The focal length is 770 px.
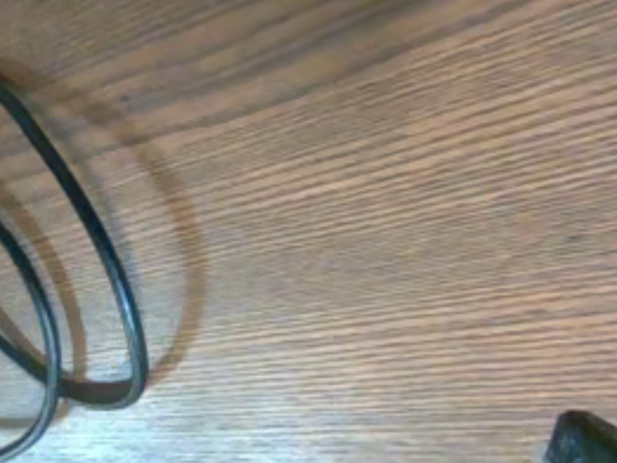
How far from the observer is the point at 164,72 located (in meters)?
0.224

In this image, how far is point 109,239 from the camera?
0.846 feet

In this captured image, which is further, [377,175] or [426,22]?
[377,175]

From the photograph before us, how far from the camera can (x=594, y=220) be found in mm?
191

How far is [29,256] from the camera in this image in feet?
0.914

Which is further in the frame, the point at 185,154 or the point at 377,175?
the point at 185,154

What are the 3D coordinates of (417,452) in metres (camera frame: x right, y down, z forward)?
(0.030, 0.063, 0.236)

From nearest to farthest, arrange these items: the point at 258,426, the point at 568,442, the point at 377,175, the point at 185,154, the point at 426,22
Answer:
the point at 568,442, the point at 426,22, the point at 377,175, the point at 185,154, the point at 258,426

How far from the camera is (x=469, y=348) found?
217mm

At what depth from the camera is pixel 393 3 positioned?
190 millimetres

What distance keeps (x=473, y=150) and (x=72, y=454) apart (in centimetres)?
20.9

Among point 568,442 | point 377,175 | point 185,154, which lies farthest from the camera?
point 185,154

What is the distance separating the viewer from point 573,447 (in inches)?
3.87

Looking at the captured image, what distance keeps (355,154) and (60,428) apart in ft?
0.591

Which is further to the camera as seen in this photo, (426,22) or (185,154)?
(185,154)

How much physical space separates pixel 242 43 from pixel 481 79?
64mm

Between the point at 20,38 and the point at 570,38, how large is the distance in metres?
0.169

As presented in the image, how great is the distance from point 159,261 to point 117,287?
0.021 meters

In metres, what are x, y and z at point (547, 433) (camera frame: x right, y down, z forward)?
(0.060, 0.052, 0.217)

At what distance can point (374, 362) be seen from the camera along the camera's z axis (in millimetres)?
231

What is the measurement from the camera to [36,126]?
25.3cm

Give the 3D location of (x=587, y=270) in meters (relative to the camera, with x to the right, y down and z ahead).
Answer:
(0.065, 0.009, 0.197)
